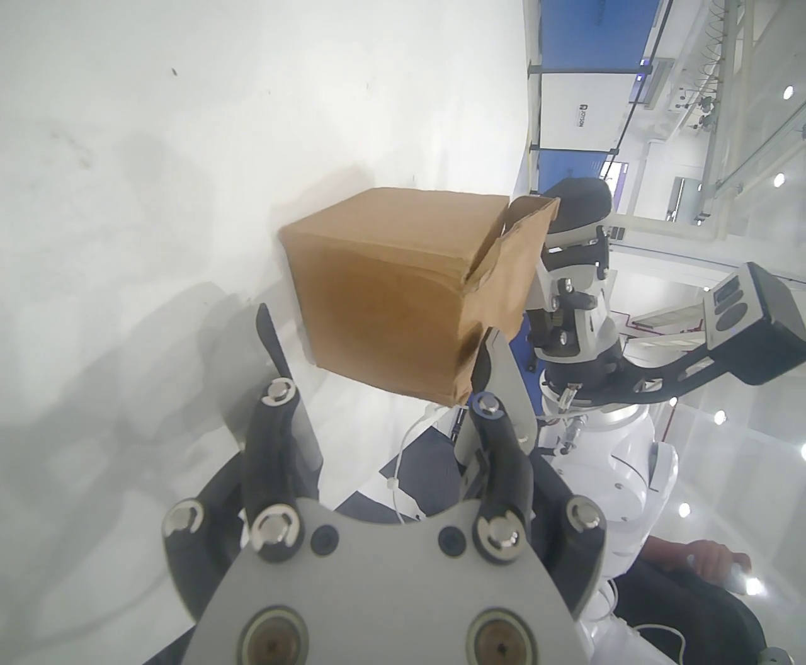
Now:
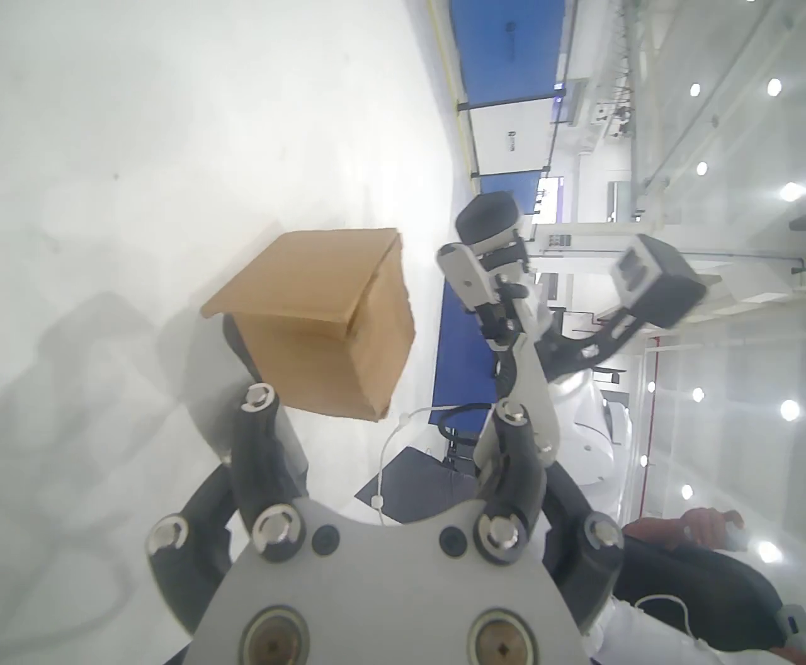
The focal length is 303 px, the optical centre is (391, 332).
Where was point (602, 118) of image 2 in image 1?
[682, 106]
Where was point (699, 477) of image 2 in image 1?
[700, 498]
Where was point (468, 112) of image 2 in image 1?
[540, 76]
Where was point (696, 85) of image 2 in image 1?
[790, 88]
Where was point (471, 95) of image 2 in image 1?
[546, 58]
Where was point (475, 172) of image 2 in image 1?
[535, 145]
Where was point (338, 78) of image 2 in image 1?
[442, 6]
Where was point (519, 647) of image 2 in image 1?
on the gripper
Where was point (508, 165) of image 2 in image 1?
[572, 141]
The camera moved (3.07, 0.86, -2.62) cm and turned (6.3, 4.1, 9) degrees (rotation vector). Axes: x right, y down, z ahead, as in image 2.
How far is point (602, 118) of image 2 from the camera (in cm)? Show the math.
Match in image 1: (682, 106)
Lens distortion: too large to triangulate
Estimated depth ≈ 497.1 cm
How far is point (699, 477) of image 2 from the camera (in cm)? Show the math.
Match in image 1: (700, 498)
Lens distortion: too large to triangulate
Estimated depth ≈ 455.8 cm
